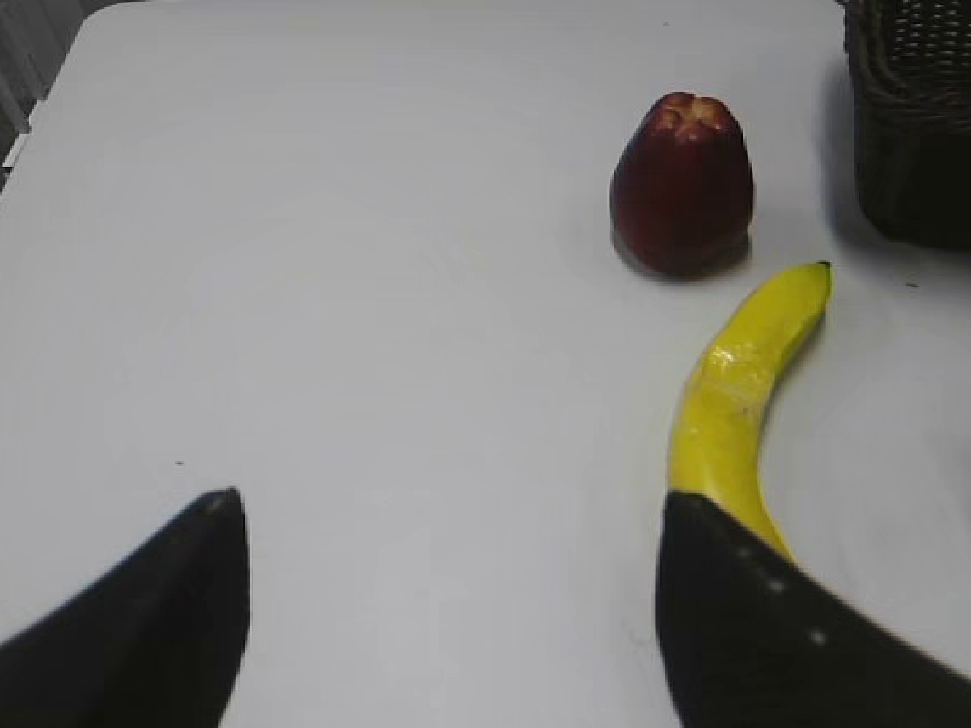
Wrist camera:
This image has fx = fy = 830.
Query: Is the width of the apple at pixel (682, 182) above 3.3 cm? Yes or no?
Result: yes
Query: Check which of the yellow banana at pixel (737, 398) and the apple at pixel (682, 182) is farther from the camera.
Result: the apple
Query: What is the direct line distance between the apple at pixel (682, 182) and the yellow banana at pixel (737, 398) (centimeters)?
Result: around 11.5 cm
